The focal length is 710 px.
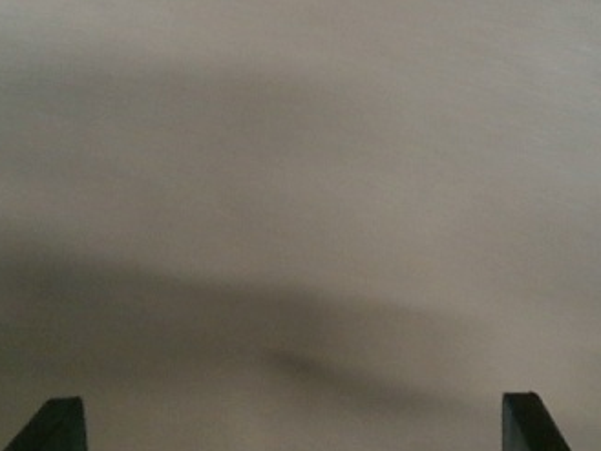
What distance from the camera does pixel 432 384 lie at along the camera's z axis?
22.2 centimetres

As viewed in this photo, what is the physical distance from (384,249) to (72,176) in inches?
3.89

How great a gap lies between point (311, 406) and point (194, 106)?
0.100 metres

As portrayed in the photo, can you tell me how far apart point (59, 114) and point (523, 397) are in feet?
0.512

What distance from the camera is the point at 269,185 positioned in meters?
0.216

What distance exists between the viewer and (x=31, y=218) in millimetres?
226

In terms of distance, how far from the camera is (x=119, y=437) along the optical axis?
236 mm

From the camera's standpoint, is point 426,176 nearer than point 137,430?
Yes

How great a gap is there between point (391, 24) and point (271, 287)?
88mm

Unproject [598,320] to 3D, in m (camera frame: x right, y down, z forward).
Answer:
(0.091, 0.029, 0.214)

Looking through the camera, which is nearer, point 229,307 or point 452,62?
point 452,62

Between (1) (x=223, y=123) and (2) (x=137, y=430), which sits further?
(2) (x=137, y=430)

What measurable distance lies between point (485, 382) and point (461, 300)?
1.06 inches

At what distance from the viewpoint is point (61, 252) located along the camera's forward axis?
0.227 m

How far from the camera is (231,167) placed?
0.710ft

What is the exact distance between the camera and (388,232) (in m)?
0.215

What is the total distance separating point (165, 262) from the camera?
224 millimetres

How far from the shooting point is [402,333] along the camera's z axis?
22.0 cm

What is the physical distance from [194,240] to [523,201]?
10.1 centimetres

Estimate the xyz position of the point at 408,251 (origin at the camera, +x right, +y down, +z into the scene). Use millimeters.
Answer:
(33, 7, 216)

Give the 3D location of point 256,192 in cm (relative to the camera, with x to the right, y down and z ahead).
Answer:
(-1.3, -1.0, 21.7)
